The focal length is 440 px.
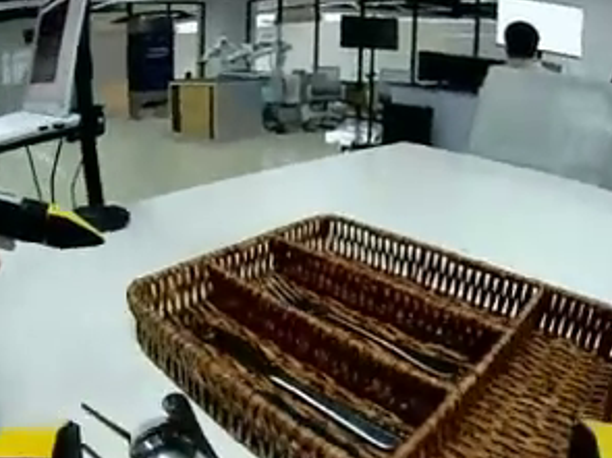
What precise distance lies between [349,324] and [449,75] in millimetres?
4177

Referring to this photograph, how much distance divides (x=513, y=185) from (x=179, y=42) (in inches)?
233.72

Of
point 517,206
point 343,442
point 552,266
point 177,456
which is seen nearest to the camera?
point 177,456

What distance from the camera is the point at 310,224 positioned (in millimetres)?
479

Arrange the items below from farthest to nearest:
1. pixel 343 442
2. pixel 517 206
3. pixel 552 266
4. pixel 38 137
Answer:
pixel 517 206, pixel 38 137, pixel 552 266, pixel 343 442

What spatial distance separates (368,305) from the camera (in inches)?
14.86

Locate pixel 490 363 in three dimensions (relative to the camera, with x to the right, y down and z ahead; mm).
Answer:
(119, 86, 257)

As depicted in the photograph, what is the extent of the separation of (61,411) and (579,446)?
0.315m

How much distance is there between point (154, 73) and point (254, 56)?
1.464m

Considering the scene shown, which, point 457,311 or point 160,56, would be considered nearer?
point 457,311

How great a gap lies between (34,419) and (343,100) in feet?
17.670

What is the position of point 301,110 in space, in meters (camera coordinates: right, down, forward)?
(-0.052, -1.438, 5.218)

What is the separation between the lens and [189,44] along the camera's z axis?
572.6 centimetres

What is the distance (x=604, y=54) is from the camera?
3.517m

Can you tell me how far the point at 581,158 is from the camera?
36.01 inches

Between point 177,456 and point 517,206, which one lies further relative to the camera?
point 517,206

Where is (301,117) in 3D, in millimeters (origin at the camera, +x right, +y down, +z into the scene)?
(-52, -1363, 5233)

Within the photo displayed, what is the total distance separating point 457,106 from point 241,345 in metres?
3.855

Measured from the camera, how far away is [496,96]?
105.7cm

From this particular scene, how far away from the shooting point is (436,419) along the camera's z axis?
211 millimetres

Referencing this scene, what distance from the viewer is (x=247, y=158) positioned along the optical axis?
4.016 metres

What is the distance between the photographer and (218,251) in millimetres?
403

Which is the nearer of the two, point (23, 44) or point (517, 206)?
point (517, 206)
